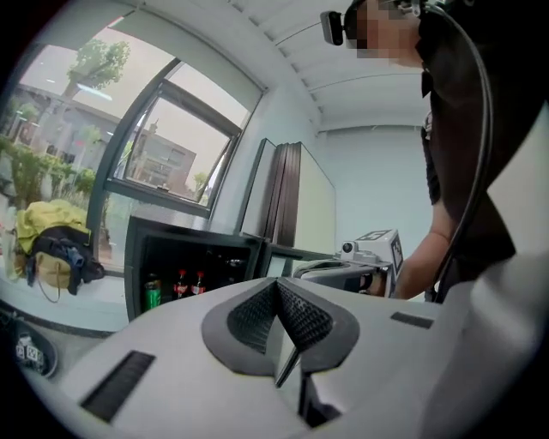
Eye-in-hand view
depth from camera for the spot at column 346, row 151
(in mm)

That's 1490 millimetres.

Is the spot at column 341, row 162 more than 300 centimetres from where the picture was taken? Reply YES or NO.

NO

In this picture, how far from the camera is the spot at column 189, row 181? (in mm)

I'd say 1041 millimetres.

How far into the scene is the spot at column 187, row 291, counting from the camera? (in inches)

About 17.2 inches from the camera.

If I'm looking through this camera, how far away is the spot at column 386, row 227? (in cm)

Roughly 107.8 centimetres.

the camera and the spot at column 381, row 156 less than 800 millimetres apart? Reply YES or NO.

NO

